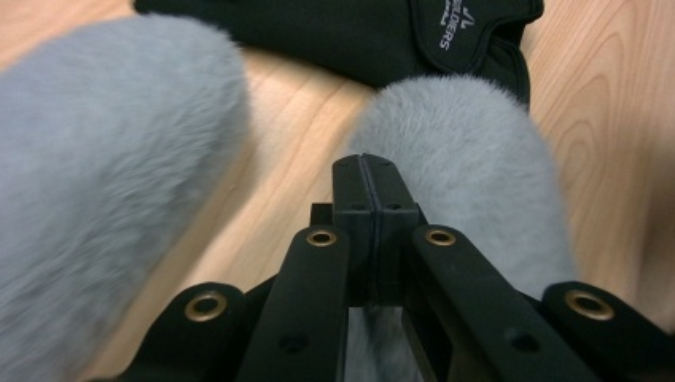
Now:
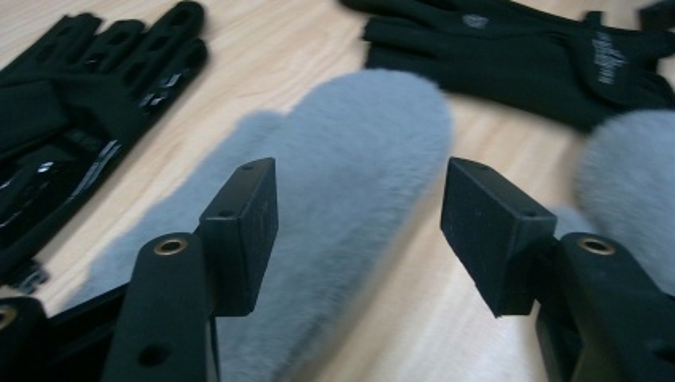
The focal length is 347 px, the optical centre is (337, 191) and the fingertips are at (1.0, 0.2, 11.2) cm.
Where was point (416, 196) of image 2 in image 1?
[179, 199]
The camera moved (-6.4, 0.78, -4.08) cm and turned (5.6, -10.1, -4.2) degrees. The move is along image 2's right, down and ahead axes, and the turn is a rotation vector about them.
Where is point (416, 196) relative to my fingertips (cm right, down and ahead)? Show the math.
Same point in image 1: (179, 199)
Lens distortion: small
Without the rotation = (179, 199) rotated by (-5.6, 10.1, 4.2) degrees = (246, 223)
Parallax in x = 246 - 416 = -170 px
Pixels from centre = 246 - 337 = -91 px
Depth = (focal length * move right - pixels from centre * move ahead) / parallax = (347 * (-6.4) - (-91) * (-4.08)) / (-170) = (-2220.8 - 371.28) / (-170) = -2592.08 / (-170) = 15.2 cm
Right of the camera = (x - centre x) * depth / focal length = (416 - 337) * 15.2 / 347 = 3.5 cm
Down from the camera = (y - centre y) * depth / focal length = (196 - 191) * 15.2 / 347 = 0.2 cm
Offset = (right, down, depth) - fingertips = (3.5, 0.2, 15.2) - (1.0, 0.2, 11.2) = (2.5, 0.0, 4.0) cm
Between the fingers? no
